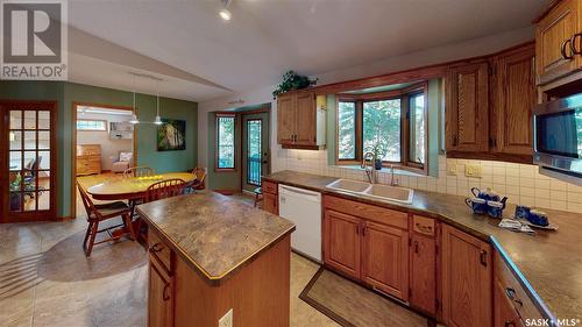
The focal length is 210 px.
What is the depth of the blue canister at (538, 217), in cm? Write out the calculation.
Edge pixels: (526, 215), (549, 222)
Real span ≈ 15.0 cm
Apparent span = √((549 - 526)² + (222 - 215)²) = 24 px
Depth = focal length × real span / apparent span = 210 × 15.0 / 24 = 131.2 cm
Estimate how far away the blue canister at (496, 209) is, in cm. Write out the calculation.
Edge pixels: (487, 208), (504, 208)
Real span ≈ 11.8 cm
Apparent span = 504 - 487 = 17 px
Depth = focal length × real span / apparent span = 210 × 11.8 / 17 = 145.8 cm
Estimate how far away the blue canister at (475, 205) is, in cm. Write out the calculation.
Edge pixels: (464, 202), (486, 202)
Real span ≈ 15.4 cm
Apparent span = 486 - 464 = 22 px
Depth = focal length × real span / apparent span = 210 × 15.4 / 22 = 147.0 cm
